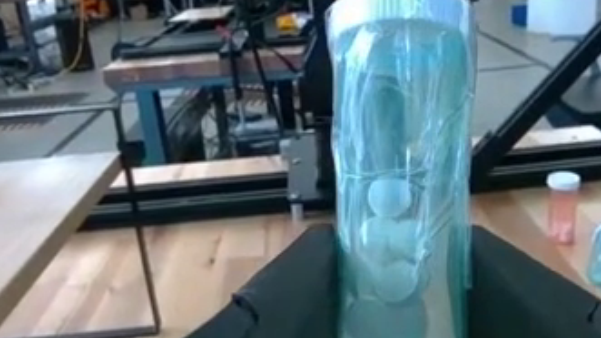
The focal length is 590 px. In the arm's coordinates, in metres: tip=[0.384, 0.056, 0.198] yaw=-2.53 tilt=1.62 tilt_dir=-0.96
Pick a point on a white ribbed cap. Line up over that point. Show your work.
White ribbed cap: at (391, 0)
Going straight down, the gripper lands at: (407, 254)
Error right in the picture ≈ 0.000 m
Error up in the picture ≈ 0.002 m
Picture right, in the arm's axes = (cos(yaw), sin(yaw)) = (cos(-2.53), sin(-2.53)) = (-0.819, -0.574)
Picture up, in the arm's axes = (-sin(yaw), cos(yaw)) = (0.574, -0.819)
Move = error right * picture right + error up * picture up = 0.000 * (-0.819, -0.574) + 0.002 * (0.574, -0.819) = (0.001, -0.002) m
Goal = tip + move = (0.384, 0.056) + (0.001, -0.002) = (0.385, 0.054) m
Length of the move = sqrt(0.001^2 + (-0.002)^2) = 0.002 m
Already lined up (within 0.02 m)? 0.002 < 0.02, so yes
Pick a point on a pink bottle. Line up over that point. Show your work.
Pink bottle: at (563, 182)
Going straight down, the gripper lands at: (407, 254)
Error right in the picture ≈ 0.163 m
Error up in the picture ≈ 0.393 m
Picture right, in the arm's axes = (cos(yaw), sin(yaw)) = (cos(-2.53), sin(-2.53)) = (-0.819, -0.574)
Picture up, in the arm's axes = (-sin(yaw), cos(yaw)) = (0.574, -0.819)
Move = error right * picture right + error up * picture up = 0.163 * (-0.819, -0.574) + 0.393 * (0.574, -0.819) = (0.092, -0.415) m
Goal = tip + move = (0.384, 0.056) + (0.092, -0.415) = (0.476, -0.359) m
Length of the move = sqrt(0.092^2 + (-0.415)^2) = 0.425 m
Already lined up (within 0.02 m)? 0.425 >= 0.02, so no
